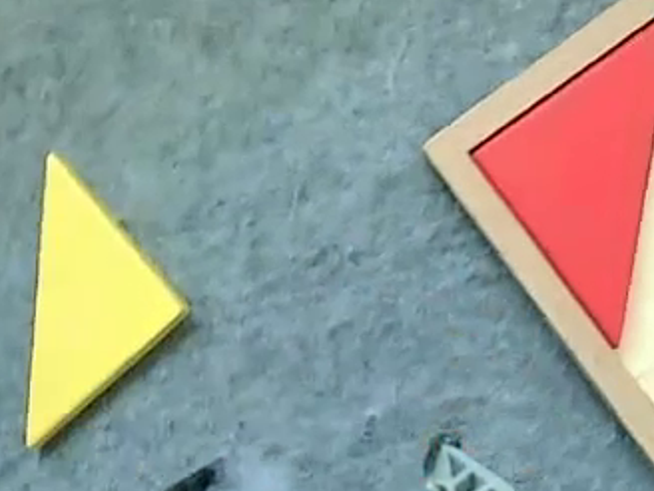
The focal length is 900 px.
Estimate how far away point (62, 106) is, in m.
0.290
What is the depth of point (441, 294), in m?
0.262
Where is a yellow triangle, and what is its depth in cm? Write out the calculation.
Pixel: (94, 298)
Endpoints: (37, 301), (188, 312)
Span in the image = sqrt((188 - 37)^2 + (312 - 301)^2) = 151 px
Physical span: about 4.9 cm
Depth = focal length * physical span / span in the image = 900 * 4.9 / 151 = 29.2 cm
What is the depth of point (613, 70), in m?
0.246
